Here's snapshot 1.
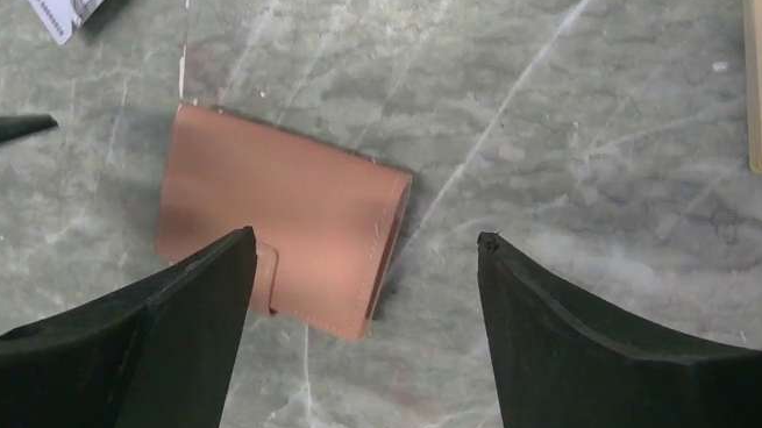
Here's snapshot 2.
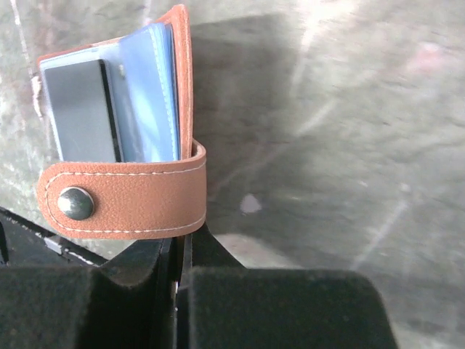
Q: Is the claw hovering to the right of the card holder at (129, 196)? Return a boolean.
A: true
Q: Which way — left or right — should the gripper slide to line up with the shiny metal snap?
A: left
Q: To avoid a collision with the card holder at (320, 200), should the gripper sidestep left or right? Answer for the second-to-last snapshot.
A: right
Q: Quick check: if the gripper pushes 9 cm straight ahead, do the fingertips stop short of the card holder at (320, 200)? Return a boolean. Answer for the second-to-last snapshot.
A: false
